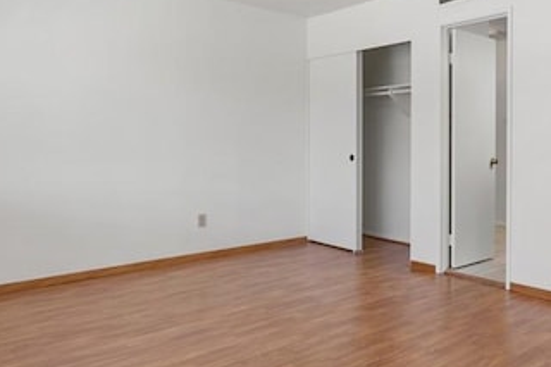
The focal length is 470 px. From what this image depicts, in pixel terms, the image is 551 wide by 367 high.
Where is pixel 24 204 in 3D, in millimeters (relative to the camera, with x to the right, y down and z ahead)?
(-1897, 135, 4290)

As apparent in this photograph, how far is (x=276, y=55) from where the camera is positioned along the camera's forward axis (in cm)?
545

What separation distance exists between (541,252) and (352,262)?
190 cm

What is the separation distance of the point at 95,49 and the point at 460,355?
3868 mm

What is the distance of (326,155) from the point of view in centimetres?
548

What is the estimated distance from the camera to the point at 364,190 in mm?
6075

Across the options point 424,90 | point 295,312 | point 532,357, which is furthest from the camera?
point 424,90

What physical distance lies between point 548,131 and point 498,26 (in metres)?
2.51

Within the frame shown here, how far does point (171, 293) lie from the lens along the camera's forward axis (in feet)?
13.2

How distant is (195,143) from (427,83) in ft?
7.88

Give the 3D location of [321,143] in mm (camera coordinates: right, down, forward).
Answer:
(575, -479, 5554)

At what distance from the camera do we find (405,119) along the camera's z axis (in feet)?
17.6

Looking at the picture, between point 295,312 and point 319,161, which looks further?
point 319,161

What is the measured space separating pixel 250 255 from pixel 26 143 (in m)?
2.22

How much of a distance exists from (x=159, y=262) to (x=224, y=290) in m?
1.12

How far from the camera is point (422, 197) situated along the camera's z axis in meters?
4.24

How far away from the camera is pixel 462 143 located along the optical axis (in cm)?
404

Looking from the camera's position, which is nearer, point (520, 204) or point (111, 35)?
point (520, 204)

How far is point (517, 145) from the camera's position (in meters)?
3.35

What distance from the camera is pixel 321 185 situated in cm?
557

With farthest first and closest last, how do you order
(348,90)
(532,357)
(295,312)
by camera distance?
(348,90), (295,312), (532,357)

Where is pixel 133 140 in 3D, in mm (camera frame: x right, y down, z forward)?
(-1238, -421, 4728)

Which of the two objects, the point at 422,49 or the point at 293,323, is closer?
the point at 293,323
